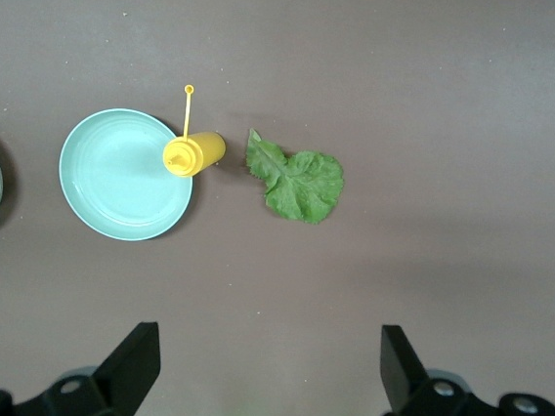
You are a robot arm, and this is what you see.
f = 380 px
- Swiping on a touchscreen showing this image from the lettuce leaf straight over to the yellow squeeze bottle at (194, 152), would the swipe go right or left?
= left
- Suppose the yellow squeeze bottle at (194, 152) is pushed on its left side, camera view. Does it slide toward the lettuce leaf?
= yes
